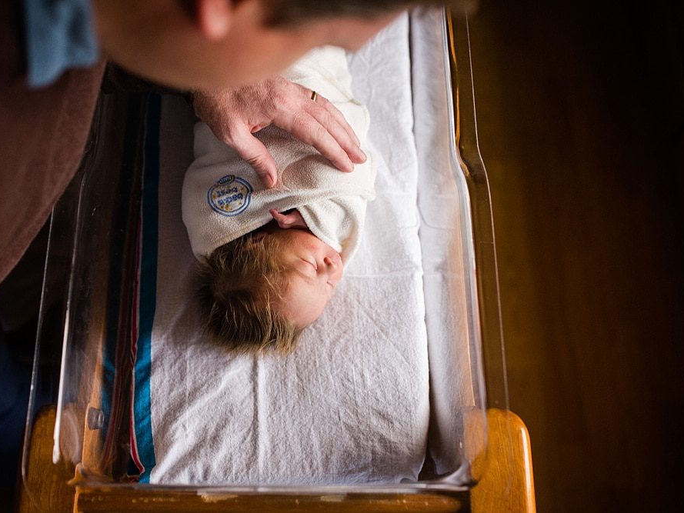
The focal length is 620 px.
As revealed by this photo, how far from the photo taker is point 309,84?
98 cm

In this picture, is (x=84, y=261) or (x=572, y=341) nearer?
(x=84, y=261)

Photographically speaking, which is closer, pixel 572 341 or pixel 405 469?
pixel 405 469

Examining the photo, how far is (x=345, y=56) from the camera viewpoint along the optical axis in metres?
1.11

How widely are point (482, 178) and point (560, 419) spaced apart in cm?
61

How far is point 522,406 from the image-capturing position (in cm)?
130

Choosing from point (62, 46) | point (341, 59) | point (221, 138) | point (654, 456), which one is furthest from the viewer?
point (654, 456)

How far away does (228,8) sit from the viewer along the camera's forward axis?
1.22 feet

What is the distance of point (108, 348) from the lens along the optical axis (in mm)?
940

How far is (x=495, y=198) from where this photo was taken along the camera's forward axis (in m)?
1.44

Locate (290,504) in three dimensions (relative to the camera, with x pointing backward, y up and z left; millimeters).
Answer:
(-737, -294, 61)

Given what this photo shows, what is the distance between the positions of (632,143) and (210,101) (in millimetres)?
1081

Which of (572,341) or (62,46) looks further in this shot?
(572,341)

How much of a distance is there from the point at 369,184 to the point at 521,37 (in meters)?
0.81

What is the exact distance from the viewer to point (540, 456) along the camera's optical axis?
4.17 ft

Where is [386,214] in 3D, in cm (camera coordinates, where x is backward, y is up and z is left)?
(-104, 7, -7)

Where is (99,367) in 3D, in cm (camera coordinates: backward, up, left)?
(-91, -16, 36)

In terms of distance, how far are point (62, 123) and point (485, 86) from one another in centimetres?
123

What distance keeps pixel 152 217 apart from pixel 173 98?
0.74ft

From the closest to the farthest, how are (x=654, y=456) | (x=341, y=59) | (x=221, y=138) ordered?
1. (x=221, y=138)
2. (x=341, y=59)
3. (x=654, y=456)

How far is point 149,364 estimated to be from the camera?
3.08 feet

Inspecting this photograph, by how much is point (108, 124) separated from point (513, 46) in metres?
1.01

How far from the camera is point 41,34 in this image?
375mm
